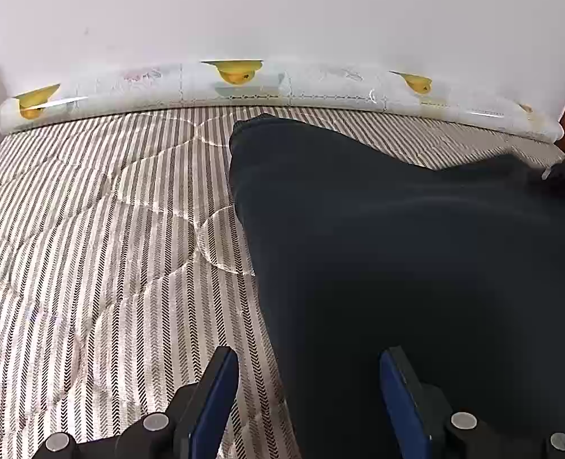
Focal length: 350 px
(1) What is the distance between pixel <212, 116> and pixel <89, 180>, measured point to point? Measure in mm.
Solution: About 153mm, straight-line.
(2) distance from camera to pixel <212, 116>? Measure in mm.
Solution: I'd say 365mm.
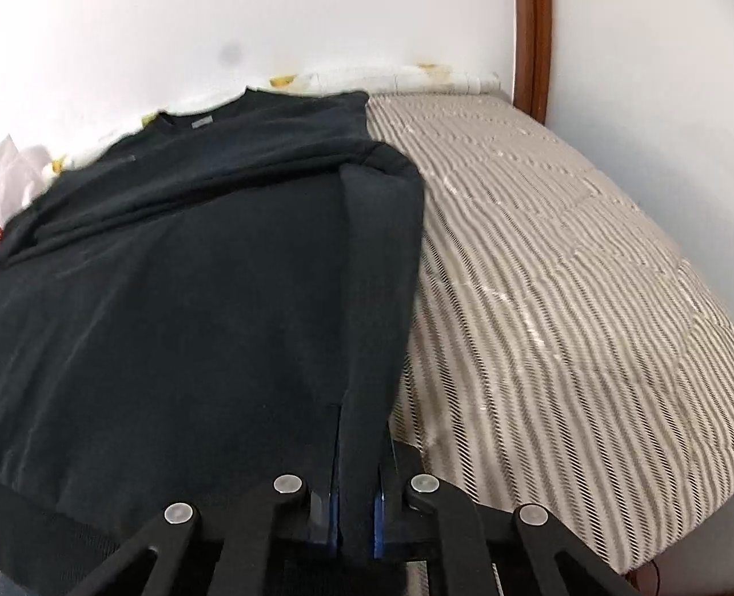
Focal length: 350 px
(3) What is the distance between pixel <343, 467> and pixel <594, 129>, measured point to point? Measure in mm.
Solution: About 625mm, straight-line.
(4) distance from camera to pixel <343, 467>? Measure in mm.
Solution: I'd say 93mm.
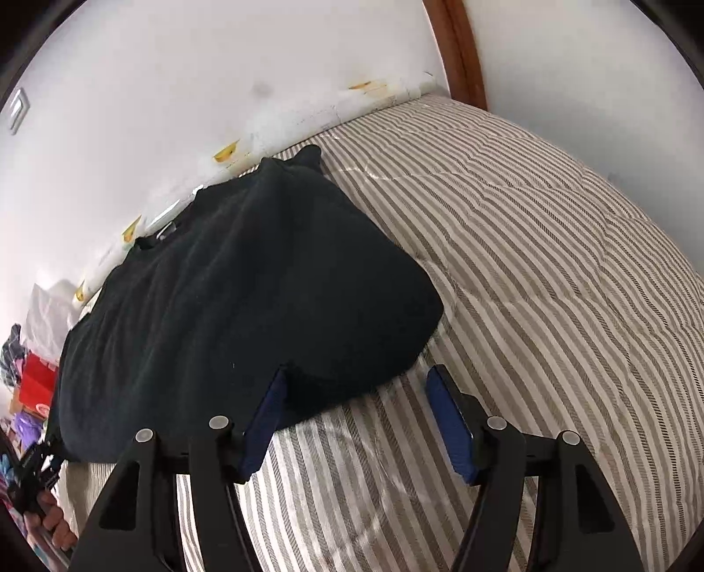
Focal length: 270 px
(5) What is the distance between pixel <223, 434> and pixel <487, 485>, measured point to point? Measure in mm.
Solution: About 77mm, straight-line.
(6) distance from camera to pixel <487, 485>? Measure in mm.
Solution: I'd say 51mm.
